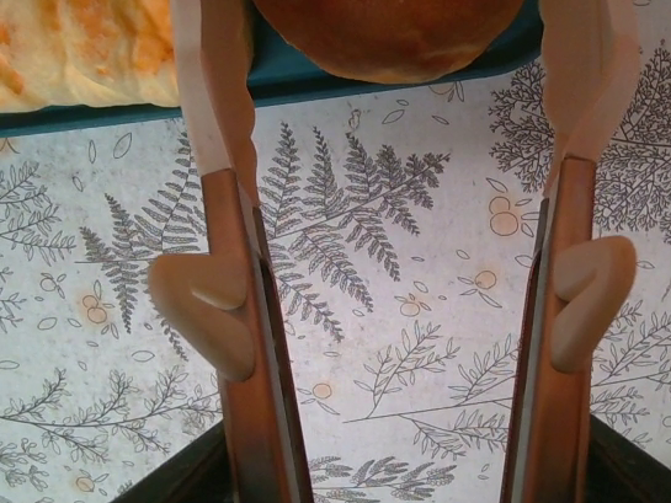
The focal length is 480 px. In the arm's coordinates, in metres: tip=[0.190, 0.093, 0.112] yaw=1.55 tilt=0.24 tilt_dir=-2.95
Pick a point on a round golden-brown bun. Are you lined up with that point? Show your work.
Round golden-brown bun: at (378, 26)
Where the gripper would land: (415, 286)
Error right in the picture ≈ -0.008 m
Error up in the picture ≈ 0.089 m
Picture right, in the arm's axes = (cos(yaw), sin(yaw)) = (cos(1.55), sin(1.55)) = (0.021, 1.000)
Picture up, in the arm's axes = (-sin(yaw), cos(yaw)) = (-1.000, 0.021)
Move = error right * picture right + error up * picture up = -0.008 * (0.021, 1.000) + 0.089 * (-1.000, 0.021) = (-0.089, -0.006) m
Goal = tip + move = (0.190, 0.093) + (-0.089, -0.006) = (0.101, 0.087) m
Distance to move = sqrt((-0.089)^2 + (-0.006)^2) = 0.089 m
Lined up (within 0.02 m)? 0.089 >= 0.02, so no
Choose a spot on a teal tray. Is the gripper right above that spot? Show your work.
Teal tray: at (283, 78)
Where the gripper would land: (415, 286)
Error right in the picture ≈ -0.047 m
Error up in the picture ≈ 0.082 m
Picture right, in the arm's axes = (cos(yaw), sin(yaw)) = (cos(1.55), sin(1.55)) = (0.021, 1.000)
Picture up, in the arm's axes = (-sin(yaw), cos(yaw)) = (-1.000, 0.021)
Move = error right * picture right + error up * picture up = -0.047 * (0.021, 1.000) + 0.082 * (-1.000, 0.021) = (-0.083, -0.045) m
Goal = tip + move = (0.190, 0.093) + (-0.083, -0.045) = (0.107, 0.048) m
Distance to move = sqrt((-0.083)^2 + (-0.045)^2) = 0.094 m
Lined up (within 0.02 m)? 0.094 >= 0.02, so no
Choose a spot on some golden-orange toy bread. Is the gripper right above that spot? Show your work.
Golden-orange toy bread: at (86, 35)
Where the gripper would land: (415, 286)
Error right in the picture ≈ -0.088 m
Error up in the picture ≈ 0.088 m
Picture right, in the arm's axes = (cos(yaw), sin(yaw)) = (cos(1.55), sin(1.55)) = (0.021, 1.000)
Picture up, in the arm's axes = (-sin(yaw), cos(yaw)) = (-1.000, 0.021)
Move = error right * picture right + error up * picture up = -0.088 * (0.021, 1.000) + 0.088 * (-1.000, 0.021) = (-0.090, -0.086) m
Goal = tip + move = (0.190, 0.093) + (-0.090, -0.086) = (0.100, 0.007) m
Distance to move = sqrt((-0.090)^2 + (-0.086)^2) = 0.124 m
Lined up (within 0.02 m)? 0.124 >= 0.02, so no
